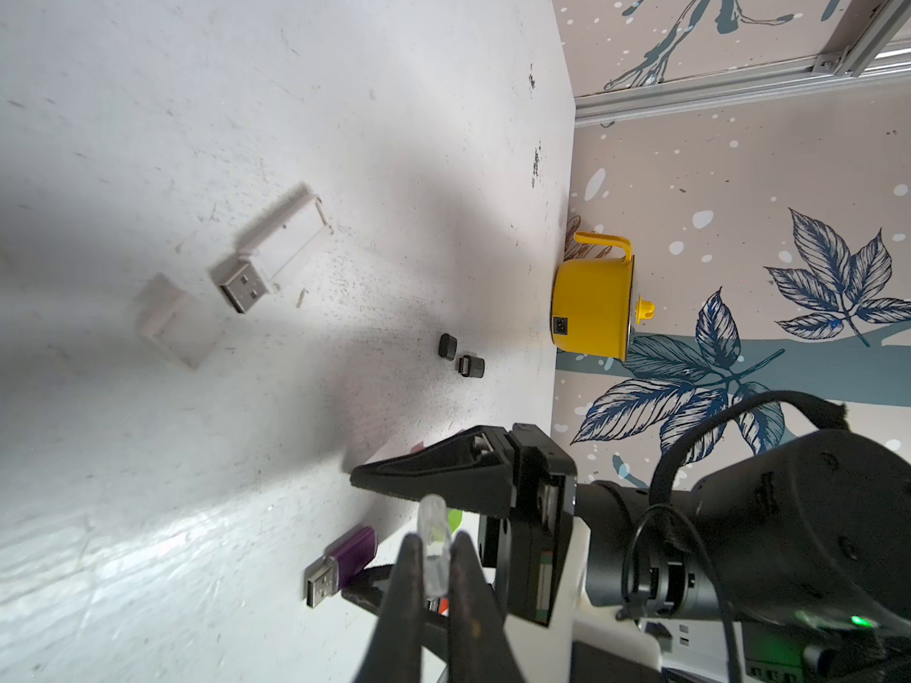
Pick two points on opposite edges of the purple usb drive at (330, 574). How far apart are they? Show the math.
Actual size: about 4.7 cm
Edges: (305, 600), (373, 530)
Apparent size = sqrt((373 - 305)^2 + (600 - 530)^2) = 98 px
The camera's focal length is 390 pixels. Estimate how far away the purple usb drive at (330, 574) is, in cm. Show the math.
Distance from the camera = focal length * actual size / apparent size = 390 * 4.7 / 98 = 18.7 cm
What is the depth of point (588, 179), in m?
0.815
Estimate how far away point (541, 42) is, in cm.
49.4
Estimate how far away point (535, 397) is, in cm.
61.8
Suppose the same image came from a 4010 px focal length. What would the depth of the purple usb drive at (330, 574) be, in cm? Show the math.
Distance from the camera = focal length * actual size / apparent size = 4010 * 4.7 / 98 = 192.3 cm
